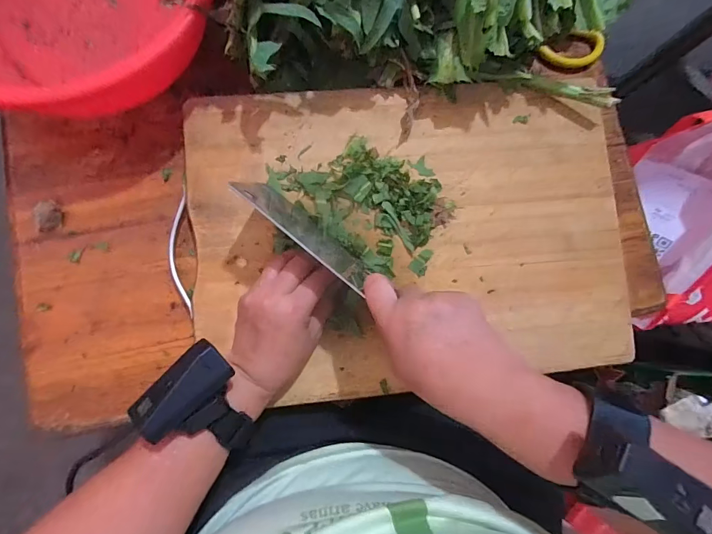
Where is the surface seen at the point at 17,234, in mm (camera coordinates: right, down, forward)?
(-322, -31, 368)

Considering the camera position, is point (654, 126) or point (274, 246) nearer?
point (274, 246)

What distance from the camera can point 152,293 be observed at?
37.4 cm

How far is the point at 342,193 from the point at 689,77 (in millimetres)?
785

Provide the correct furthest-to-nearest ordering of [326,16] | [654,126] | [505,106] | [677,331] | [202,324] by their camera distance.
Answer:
1. [654,126]
2. [677,331]
3. [505,106]
4. [202,324]
5. [326,16]

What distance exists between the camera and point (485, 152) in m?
0.393

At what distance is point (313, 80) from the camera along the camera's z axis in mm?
404

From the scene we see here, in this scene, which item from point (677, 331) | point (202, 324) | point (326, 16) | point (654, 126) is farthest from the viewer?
point (654, 126)

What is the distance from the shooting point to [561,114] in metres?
0.397

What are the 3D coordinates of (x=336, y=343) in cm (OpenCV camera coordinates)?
(-1.9, 7.3, 36.9)

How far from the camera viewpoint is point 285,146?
379 mm

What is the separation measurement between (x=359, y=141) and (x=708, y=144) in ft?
1.797

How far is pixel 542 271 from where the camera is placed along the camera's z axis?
0.388m

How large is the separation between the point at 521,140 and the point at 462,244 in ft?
0.402

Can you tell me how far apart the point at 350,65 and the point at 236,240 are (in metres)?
0.213

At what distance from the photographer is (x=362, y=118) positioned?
0.383 meters

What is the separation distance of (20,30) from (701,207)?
895 millimetres

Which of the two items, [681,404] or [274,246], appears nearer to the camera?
[274,246]

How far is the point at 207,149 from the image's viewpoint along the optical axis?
0.371 m

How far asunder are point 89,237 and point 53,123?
115 mm

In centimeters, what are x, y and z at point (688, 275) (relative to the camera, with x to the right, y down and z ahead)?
(41.4, 1.1, 48.2)

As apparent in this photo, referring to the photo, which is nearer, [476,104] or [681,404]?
[476,104]

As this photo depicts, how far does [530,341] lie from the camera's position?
379mm
